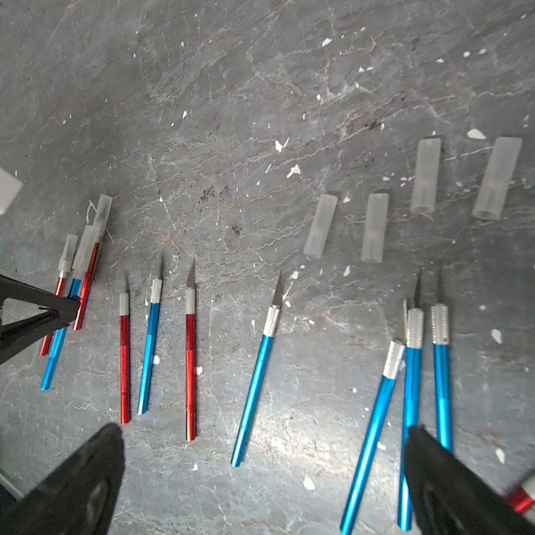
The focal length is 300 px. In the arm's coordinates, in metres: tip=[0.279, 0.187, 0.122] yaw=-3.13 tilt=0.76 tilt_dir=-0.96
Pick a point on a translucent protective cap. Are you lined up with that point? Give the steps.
Translucent protective cap: at (507, 146)
Where the gripper would land if lowered vertically: (351, 376)
Error right in the picture ≈ 0.088 m
Error up in the picture ≈ 0.120 m
Picture right, in the arm's axes = (cos(yaw), sin(yaw)) = (cos(-3.13), sin(-3.13)) = (-1.000, -0.012)
Picture up, in the arm's axes = (-sin(yaw), cos(yaw)) = (0.012, -1.000)
Move = error right × picture right + error up × picture up = 0.088 × (-1.000, -0.012) + 0.120 × (0.012, -1.000) = (-0.087, -0.121) m
New position = tip + move = (0.279, 0.187) + (-0.087, -0.121) = (0.192, 0.066) m
Length of the move = √((-0.087)² + (-0.121)²) = 0.149 m
Lined up (within 0.02 m)? 0.149 ≥ 0.02, so no
